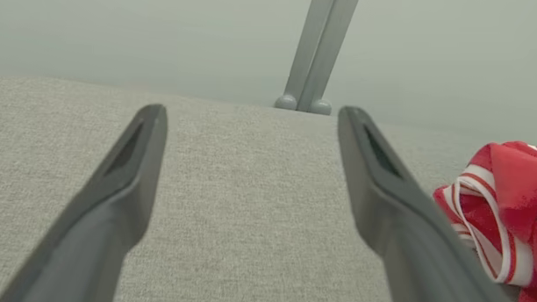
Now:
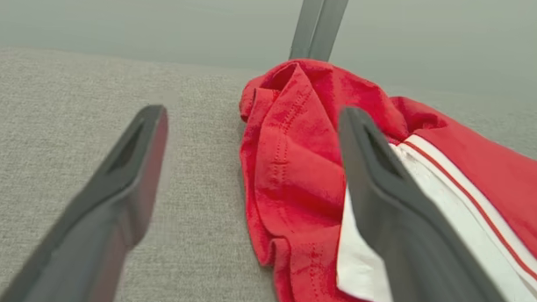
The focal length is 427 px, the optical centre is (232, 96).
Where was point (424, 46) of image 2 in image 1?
[418, 81]
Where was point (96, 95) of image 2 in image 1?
[96, 127]
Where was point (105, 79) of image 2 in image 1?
[106, 111]
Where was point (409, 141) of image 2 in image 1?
hidden
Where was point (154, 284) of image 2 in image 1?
out of view
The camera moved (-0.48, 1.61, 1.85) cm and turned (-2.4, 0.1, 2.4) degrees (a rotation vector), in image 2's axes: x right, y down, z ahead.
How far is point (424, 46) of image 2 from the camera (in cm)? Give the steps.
In image 1: (418, 81)
Lens distortion: small
Corrected for the turn = (418, 81) rotated by (2.4, -0.1, -2.4) degrees = (416, 55)
Disparity in y = 55 − 46 = 9 px, too small to triangulate
Depth ≈ 75.9 cm
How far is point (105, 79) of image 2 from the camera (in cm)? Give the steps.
In image 1: (106, 111)
Lens distortion: small
Corrected for the turn = (106, 111) rotated by (2.4, -0.1, -2.4) degrees = (106, 98)
Disparity in y = 98 − 79 = 19 px
Pixels from centre = 98 − 96 = 2 px
Depth = (focal length × move down − pixels from centre × move ahead) ÷ disparity = (427 × 1.61 − 2 × 1.85) ÷ 19 = (687.47 − 3.7) ÷ 19 = 683.77 ÷ 19 = 36.0 cm
